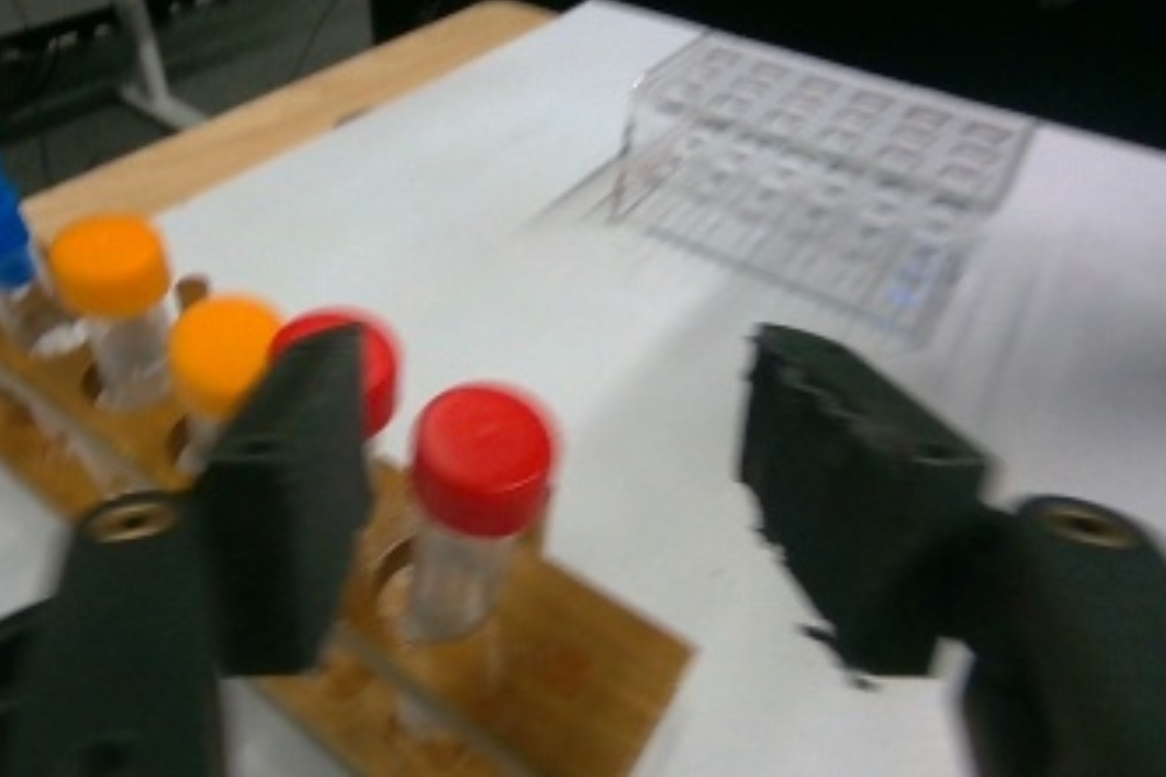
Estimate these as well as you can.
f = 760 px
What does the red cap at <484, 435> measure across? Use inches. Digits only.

0.7

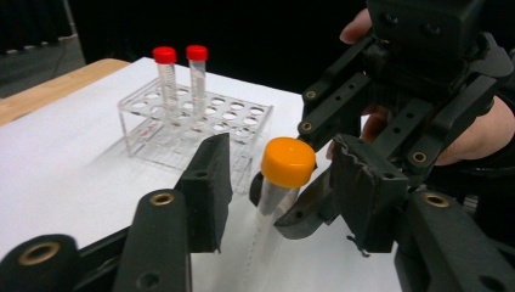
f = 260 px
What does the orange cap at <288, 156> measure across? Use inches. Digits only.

0.8

